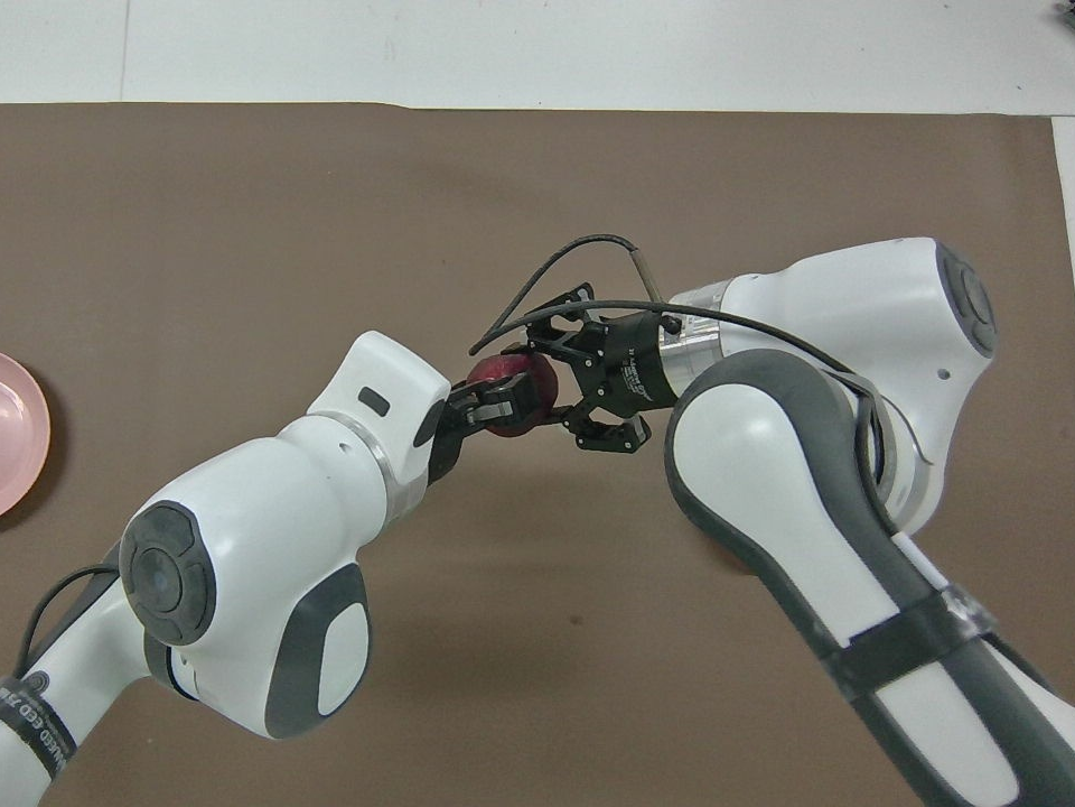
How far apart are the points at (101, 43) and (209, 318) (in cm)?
37.7
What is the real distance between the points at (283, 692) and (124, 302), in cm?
61.3
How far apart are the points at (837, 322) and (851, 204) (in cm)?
59.1
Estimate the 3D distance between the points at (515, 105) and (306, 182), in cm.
27.2
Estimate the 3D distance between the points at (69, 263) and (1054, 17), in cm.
124.6
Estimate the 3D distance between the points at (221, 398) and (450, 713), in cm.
43.5
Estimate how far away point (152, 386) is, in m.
0.88
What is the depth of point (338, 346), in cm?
88.5
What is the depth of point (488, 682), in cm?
84.2
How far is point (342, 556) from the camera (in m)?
0.45
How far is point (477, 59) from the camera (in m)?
0.94
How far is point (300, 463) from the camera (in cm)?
42.0
